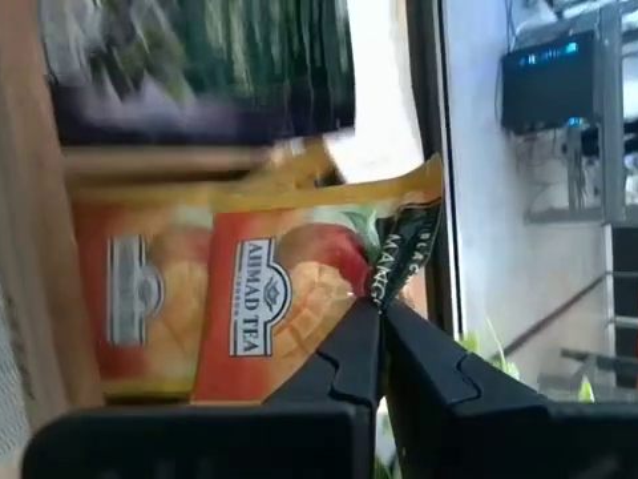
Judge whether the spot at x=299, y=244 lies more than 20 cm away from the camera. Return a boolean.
false
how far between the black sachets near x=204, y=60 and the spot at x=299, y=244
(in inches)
2.2 in
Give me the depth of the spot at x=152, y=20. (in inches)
4.6 in
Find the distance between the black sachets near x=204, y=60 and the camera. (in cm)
12.0 cm
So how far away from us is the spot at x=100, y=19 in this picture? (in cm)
11.7 cm
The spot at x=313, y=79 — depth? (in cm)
12.5 cm
